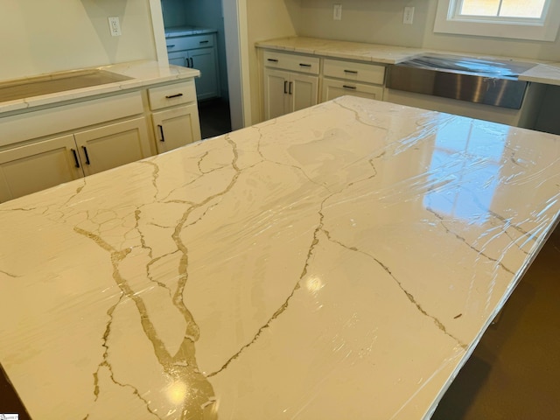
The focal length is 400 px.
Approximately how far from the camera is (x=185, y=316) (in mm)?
708

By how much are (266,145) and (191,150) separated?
0.26m

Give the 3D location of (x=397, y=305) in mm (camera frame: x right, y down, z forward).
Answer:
(215, 175, 732)

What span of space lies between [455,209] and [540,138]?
0.70 meters

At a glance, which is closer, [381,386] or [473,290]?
[381,386]

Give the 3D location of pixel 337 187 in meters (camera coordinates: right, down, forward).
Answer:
(0.16, -0.06, 1.12)

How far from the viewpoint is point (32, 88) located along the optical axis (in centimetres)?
237

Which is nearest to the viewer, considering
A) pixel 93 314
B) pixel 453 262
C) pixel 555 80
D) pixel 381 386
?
pixel 381 386

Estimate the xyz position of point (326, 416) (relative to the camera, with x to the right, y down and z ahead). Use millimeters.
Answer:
(65, 287, 559)

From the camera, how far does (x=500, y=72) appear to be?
8.17 ft

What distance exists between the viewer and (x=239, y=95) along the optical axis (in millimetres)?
3785

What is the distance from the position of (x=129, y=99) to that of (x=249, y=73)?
1.70 meters

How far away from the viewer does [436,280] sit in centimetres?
79

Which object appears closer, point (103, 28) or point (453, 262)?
point (453, 262)

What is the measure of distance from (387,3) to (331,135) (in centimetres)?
245

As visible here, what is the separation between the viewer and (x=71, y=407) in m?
0.56

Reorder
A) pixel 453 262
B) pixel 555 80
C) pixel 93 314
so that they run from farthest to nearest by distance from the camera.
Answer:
pixel 555 80
pixel 453 262
pixel 93 314

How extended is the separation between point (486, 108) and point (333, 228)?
205 cm

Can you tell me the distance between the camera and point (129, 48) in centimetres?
274

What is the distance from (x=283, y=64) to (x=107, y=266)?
311 centimetres

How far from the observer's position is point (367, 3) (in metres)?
3.46

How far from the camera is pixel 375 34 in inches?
138
